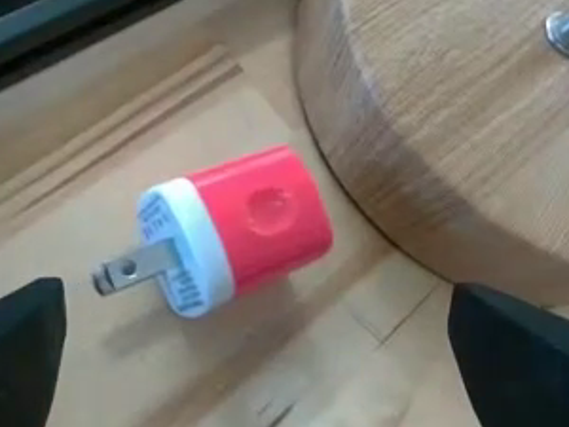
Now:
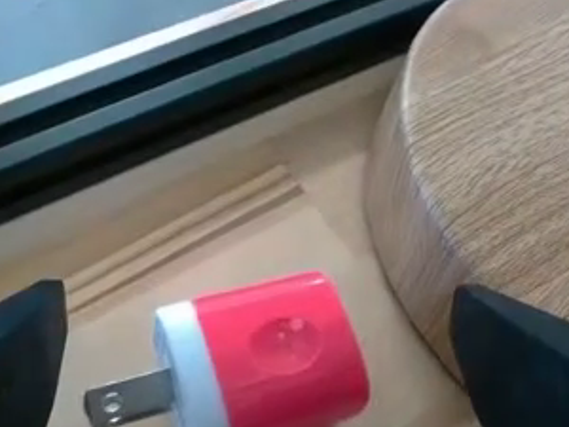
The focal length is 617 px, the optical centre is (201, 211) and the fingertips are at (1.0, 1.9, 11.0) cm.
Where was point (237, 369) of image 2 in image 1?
[236, 233]
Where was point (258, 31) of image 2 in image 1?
out of view
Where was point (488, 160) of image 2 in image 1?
[412, 45]
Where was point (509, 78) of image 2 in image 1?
out of view
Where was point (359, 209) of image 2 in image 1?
[291, 86]
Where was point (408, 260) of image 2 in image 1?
[343, 132]
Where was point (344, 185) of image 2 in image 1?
[275, 63]
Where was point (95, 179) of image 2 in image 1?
[55, 59]
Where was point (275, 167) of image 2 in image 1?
[215, 47]
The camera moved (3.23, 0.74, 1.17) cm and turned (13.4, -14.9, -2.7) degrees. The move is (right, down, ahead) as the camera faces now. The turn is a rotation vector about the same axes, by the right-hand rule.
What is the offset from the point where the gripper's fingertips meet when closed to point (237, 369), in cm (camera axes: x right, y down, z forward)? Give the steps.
Match in image 1: (236, 233)
Lens distortion: small
Corrected for the turn = (236, 233) rotated by (-13.4, 14.9, 2.7) degrees = (404, 393)
Parallax in x = 404 - 237 = 167 px
Pixels from centre = 404 - 201 = 203 px
Depth = (focal length · move right - pixels from centre · move ahead) / parallax = (617 · 3.23 - 203 · 1.17) / 167 = (1992.91 - 237.51) / 167 = 1755.4 / 167 = 10.5 cm
Right of the camera = (x - centre x) · depth / focal length = (237 - 201) · 10.5 / 617 = 0.6 cm
Down from the camera = (y - centre y) · depth / focal length = (369 - 211) · 10.5 / 617 = 2.7 cm
From the fingertips = (right, down, depth) - fingertips = (0.6, 2.7, 10.5) - (1.0, 1.9, 11.0) = (-0.4, 0.8, -0.5) cm
Between the fingers? yes
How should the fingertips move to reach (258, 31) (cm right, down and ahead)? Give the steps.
Match in image 1: out of view, so can't triangulate
Estimated depth ≈ 17.1 cm
Right of the camera = (x - centre x) · depth / focal length = (258 - 201) · 17.1 / 617 = 1.6 cm
Down from the camera = (y - centre y) · depth / focal length = (31 - 211) · 17.1 / 617 = -5.0 cm
From the fingertips = (right, down, depth) - fingertips = (1.6, -5.0, 17.1) - (1.0, 1.9, 11.0) = (0.6, -6.9, 6.1) cm
Between the fingers? no
